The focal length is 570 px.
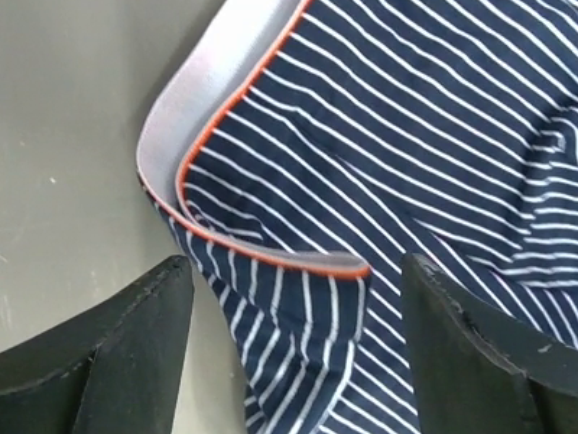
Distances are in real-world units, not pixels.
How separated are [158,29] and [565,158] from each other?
0.529ft

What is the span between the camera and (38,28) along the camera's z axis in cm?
14.9

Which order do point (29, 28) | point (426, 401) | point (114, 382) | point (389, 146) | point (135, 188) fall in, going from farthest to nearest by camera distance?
point (389, 146), point (135, 188), point (29, 28), point (426, 401), point (114, 382)

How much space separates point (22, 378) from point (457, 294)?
0.263 feet

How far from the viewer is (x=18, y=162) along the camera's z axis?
15.8cm

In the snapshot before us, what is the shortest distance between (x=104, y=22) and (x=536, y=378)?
0.138 m

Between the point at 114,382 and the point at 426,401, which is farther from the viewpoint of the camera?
the point at 426,401

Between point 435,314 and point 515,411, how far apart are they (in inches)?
1.55

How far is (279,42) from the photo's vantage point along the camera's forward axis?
16.8 cm

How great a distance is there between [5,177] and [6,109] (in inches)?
0.75

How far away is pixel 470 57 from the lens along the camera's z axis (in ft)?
0.640

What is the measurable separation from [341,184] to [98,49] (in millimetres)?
87

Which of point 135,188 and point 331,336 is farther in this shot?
point 135,188

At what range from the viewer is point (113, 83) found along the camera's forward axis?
0.525 feet

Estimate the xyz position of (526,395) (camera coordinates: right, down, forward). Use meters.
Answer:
(0.028, 0.021, 0.066)

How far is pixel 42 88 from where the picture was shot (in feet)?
0.505

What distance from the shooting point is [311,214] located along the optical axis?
0.192 meters

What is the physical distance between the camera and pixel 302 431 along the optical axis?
17.1 centimetres

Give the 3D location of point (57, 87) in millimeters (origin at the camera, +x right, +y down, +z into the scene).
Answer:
(-64, -36, 155)

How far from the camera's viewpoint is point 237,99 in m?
0.169

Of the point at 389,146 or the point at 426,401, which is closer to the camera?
the point at 426,401

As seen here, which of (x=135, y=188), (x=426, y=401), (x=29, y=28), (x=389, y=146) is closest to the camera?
(x=426, y=401)

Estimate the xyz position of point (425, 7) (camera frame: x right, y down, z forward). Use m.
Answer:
(0.045, -0.069, 0.183)
